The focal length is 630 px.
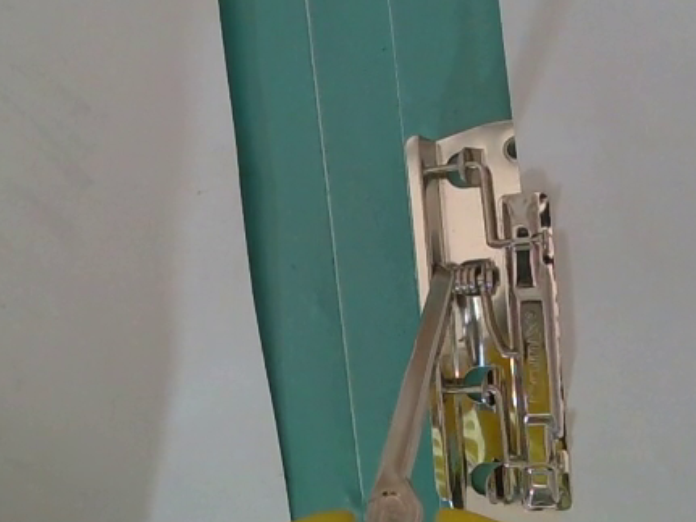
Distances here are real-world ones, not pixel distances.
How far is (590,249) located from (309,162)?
0.226 feet

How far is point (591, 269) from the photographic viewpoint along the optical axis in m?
0.134

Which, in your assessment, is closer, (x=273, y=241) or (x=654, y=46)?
(x=654, y=46)

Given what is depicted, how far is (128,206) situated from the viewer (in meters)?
0.173

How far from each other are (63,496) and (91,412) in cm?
2.8

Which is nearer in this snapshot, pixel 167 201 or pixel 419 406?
pixel 419 406

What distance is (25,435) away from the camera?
0.187 metres

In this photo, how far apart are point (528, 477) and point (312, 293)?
67 mm

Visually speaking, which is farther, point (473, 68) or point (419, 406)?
point (473, 68)

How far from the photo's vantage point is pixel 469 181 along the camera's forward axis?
0.142m

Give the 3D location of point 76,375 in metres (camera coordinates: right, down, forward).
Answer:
(-0.076, 0.032, 0.180)

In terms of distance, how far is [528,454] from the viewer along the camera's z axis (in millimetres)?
137

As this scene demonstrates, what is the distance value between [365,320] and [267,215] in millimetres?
36

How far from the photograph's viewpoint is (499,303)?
14.0 centimetres

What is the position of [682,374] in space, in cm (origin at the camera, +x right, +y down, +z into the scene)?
(7.2, 2.4, 12.9)

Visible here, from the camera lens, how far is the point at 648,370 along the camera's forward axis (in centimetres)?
13.1

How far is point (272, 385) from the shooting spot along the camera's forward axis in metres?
0.161

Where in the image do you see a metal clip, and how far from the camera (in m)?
[517, 340], 0.138 m
